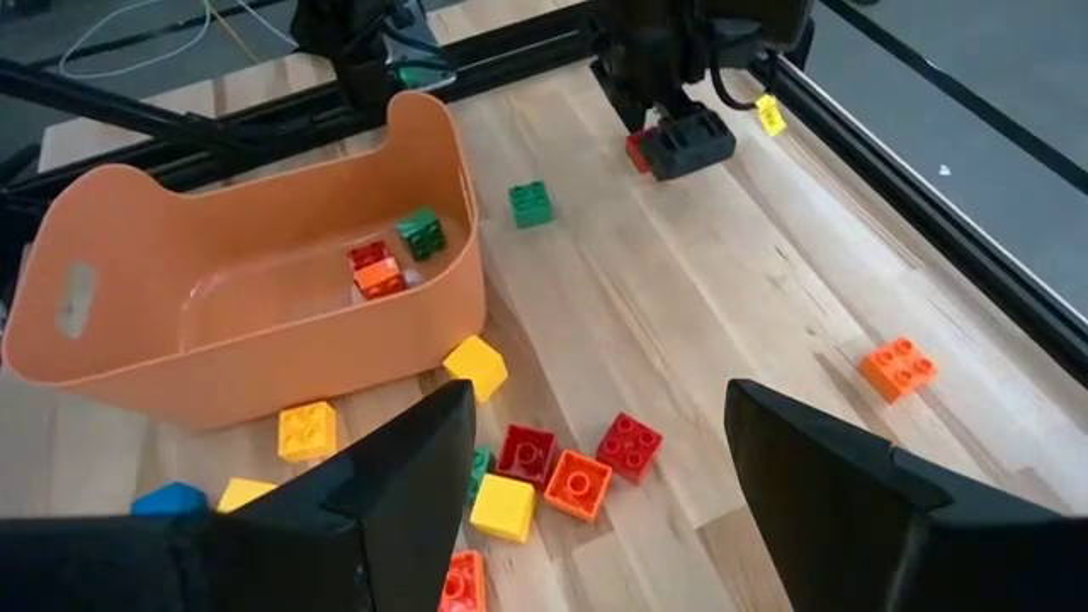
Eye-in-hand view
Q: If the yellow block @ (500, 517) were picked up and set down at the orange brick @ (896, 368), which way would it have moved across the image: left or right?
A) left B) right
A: B
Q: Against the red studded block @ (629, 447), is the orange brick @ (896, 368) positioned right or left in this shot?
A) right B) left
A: A
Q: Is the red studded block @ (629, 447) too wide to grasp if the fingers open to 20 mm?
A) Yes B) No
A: A
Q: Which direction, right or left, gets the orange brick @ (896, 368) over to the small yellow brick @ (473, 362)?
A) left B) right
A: A
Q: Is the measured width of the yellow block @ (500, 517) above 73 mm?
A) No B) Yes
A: A
